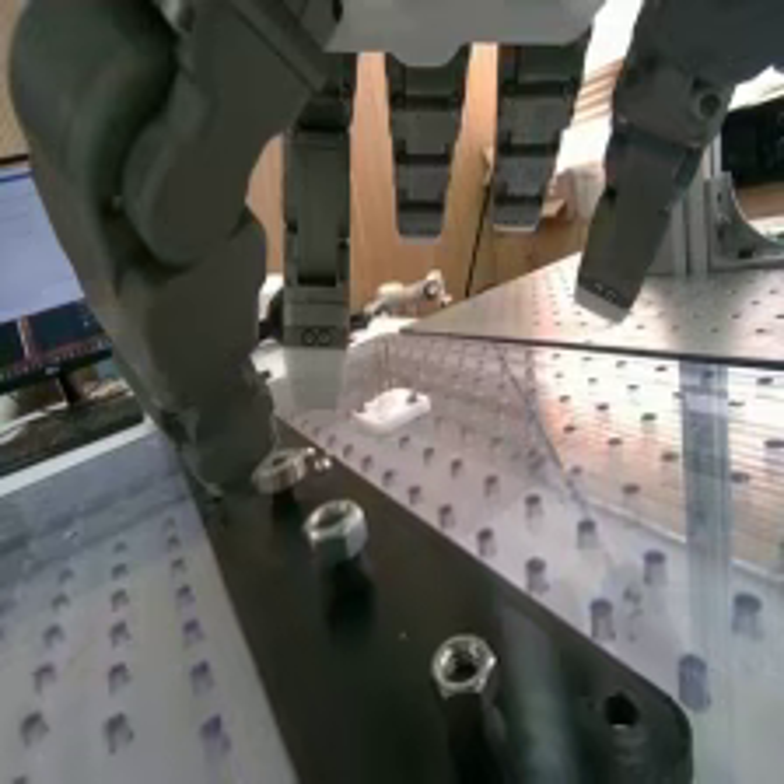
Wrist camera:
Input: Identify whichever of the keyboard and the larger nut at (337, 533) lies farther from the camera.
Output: keyboard
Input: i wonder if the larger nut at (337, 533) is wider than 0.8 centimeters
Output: yep
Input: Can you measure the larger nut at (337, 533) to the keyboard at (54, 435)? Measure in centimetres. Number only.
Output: 87.4
